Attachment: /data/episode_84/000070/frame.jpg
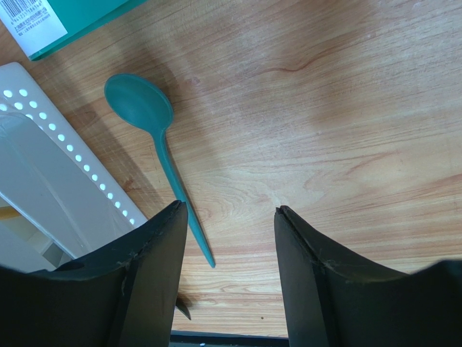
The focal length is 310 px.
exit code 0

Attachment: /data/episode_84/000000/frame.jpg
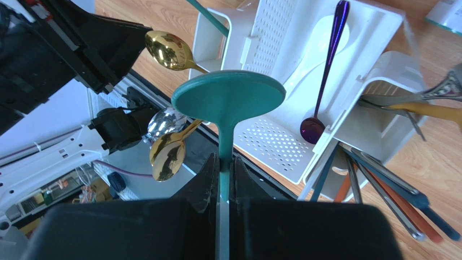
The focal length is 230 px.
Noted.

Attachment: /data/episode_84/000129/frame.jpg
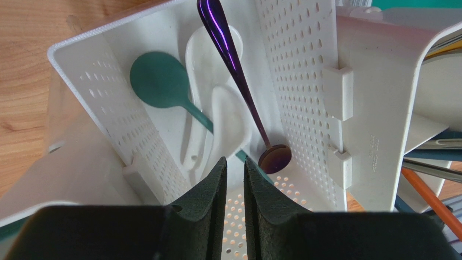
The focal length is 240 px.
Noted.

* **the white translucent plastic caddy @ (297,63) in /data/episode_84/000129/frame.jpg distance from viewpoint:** 17.3 centimeters
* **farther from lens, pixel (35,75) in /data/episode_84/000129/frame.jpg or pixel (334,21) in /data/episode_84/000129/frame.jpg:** pixel (35,75) in /data/episode_84/000129/frame.jpg
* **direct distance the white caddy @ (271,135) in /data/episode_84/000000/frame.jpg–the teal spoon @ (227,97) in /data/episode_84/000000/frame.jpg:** 25.9 centimeters
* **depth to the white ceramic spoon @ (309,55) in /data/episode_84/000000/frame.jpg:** 31.2 centimeters
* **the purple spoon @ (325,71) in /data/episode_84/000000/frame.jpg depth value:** 29.4 centimeters
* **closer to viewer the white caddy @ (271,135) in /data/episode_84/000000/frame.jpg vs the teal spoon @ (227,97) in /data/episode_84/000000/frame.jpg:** the teal spoon
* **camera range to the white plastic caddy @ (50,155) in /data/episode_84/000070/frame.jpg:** 17.4 centimeters
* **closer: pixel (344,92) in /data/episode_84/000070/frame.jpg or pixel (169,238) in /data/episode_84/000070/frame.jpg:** pixel (169,238) in /data/episode_84/000070/frame.jpg
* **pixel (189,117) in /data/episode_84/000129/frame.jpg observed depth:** 22.0 centimeters
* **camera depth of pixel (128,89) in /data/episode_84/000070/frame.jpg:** 17.8 centimeters
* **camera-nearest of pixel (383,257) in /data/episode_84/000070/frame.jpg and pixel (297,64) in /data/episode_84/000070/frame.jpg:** pixel (297,64) in /data/episode_84/000070/frame.jpg
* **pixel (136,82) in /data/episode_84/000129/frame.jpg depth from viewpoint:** 18.9 centimeters
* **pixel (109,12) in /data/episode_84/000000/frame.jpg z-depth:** 53.1 centimeters
